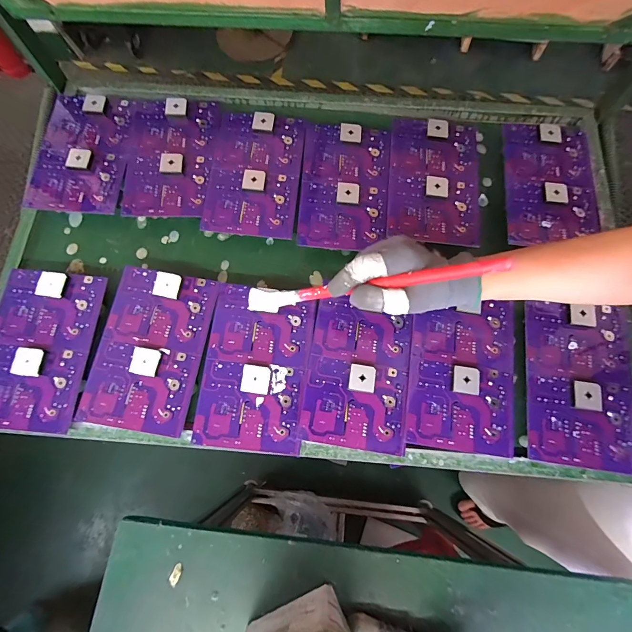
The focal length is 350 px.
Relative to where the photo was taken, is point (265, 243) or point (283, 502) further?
point (283, 502)

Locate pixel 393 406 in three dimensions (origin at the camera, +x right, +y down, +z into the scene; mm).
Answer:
(93, 108, 415)

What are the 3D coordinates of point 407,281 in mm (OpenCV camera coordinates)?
(90, -34, 341)

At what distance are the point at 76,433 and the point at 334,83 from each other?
1.877m

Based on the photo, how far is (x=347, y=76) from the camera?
169.4cm

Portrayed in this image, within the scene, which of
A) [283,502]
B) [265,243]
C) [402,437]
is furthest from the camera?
[283,502]

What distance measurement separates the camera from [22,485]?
1164 millimetres

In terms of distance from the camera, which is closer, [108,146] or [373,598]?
[373,598]

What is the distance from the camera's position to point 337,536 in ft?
3.170

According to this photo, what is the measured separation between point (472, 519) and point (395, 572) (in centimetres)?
82.4

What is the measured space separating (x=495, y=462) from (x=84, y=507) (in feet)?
4.429

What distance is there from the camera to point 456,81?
1652 mm

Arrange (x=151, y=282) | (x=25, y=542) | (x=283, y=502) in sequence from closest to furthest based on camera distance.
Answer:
(x=151, y=282) < (x=283, y=502) < (x=25, y=542)

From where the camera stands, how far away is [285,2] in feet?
1.371

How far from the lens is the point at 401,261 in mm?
339

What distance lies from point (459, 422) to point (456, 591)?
0.202 meters

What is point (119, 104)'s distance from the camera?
53.3cm

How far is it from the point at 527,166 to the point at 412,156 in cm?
16.5

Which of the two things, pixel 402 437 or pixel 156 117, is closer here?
pixel 402 437

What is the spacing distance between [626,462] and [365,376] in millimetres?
309

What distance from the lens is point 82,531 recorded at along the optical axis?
114.2 centimetres

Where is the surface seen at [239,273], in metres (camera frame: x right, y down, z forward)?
(-0.109, -0.060, 0.489)

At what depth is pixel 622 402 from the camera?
0.410 m
